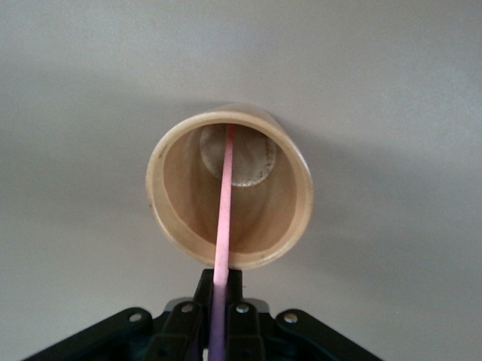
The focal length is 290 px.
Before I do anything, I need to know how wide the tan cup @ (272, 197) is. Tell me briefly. Something like 0.079 m.
